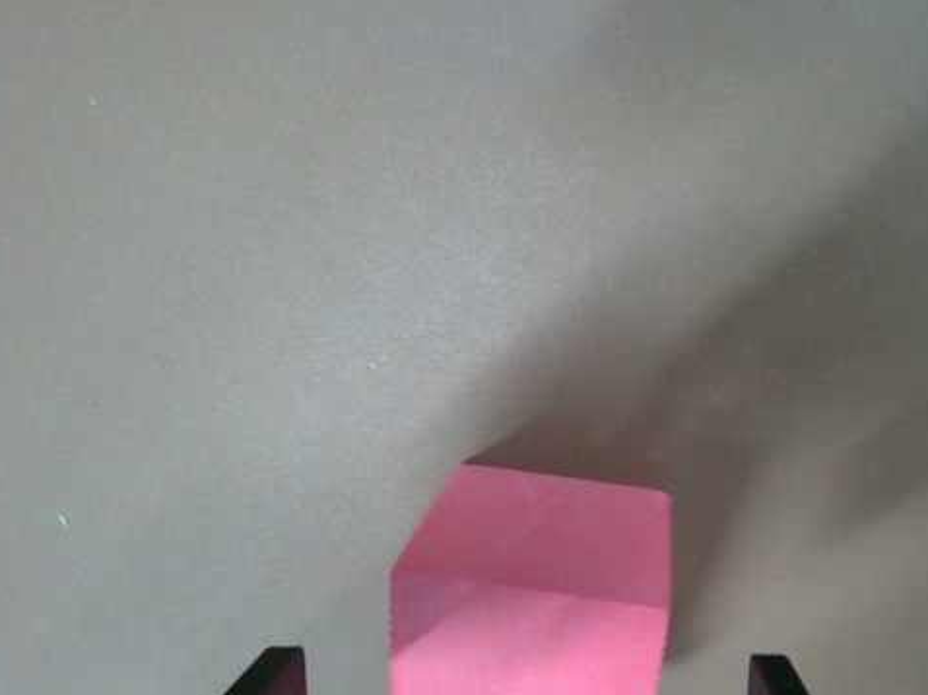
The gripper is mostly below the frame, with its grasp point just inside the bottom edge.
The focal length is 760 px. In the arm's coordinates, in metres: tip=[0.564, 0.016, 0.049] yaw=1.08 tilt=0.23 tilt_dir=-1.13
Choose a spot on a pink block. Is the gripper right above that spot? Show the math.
Pink block: at (532, 583)
Going straight down, the gripper lands at: (527, 692)
Offset right in the picture ≈ 0.002 m
Offset up in the picture ≈ 0.027 m
Picture right, in the arm's axes = (cos(yaw), sin(yaw)) = (cos(1.08), sin(1.08)) = (0.471, 0.882)
Picture up, in the arm's axes = (-sin(yaw), cos(yaw)) = (-0.882, 0.471)
Move = offset right · picture right + offset up · picture up = 0.002 · (0.471, 0.882) + 0.027 · (-0.882, 0.471) = (-0.023, 0.014) m
Target = tip + move = (0.564, 0.016) + (-0.023, 0.014) = (0.541, 0.030) m
Length of the move = √((-0.023)² + 0.014²) = 0.027 m
Lined up (within 0.02 m)? 0.027 ≥ 0.02, so no
